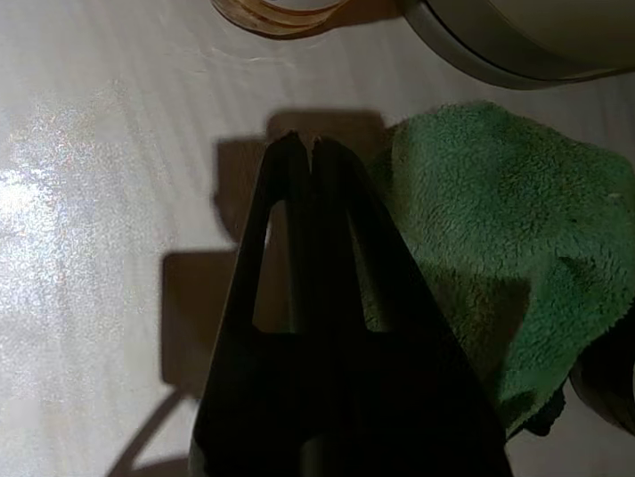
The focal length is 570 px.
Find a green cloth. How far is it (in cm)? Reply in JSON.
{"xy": [517, 203], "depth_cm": 16.7}
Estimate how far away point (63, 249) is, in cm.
22.1
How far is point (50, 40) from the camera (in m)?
0.222
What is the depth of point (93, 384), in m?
0.221
